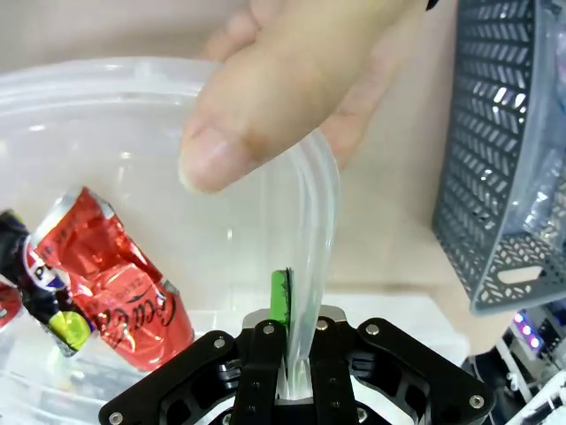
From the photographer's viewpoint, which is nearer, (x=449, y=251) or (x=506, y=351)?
(x=449, y=251)

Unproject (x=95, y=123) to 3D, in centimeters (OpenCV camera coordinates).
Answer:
(-17.6, -8.9, 25.6)

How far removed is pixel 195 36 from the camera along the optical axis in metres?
0.243

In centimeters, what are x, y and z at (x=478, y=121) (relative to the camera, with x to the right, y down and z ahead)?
(17.1, -8.5, 23.7)

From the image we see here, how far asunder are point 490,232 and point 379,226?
0.441ft

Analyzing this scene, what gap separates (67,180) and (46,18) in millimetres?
180

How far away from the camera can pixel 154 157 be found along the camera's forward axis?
0.289m

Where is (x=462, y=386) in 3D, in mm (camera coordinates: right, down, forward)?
(52, 49, 74)

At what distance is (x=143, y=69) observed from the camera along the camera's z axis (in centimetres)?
24.6

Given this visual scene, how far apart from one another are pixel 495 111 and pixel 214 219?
0.940ft

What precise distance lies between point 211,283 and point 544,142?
446 mm

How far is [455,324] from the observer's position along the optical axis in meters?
0.450

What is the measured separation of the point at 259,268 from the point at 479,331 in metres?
0.414

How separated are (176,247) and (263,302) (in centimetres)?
12.4

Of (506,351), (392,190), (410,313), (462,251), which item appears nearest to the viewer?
(462,251)

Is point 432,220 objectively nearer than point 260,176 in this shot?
No

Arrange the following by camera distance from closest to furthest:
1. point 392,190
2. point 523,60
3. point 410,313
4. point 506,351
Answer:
point 523,60 < point 392,190 < point 410,313 < point 506,351

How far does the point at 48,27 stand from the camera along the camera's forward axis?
21.7cm

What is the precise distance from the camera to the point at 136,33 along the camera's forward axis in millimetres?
235

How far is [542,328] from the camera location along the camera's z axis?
3.615ft

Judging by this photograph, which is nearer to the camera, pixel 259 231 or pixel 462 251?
pixel 462 251

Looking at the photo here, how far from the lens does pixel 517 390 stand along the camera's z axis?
3.883ft

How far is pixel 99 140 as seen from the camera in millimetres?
268
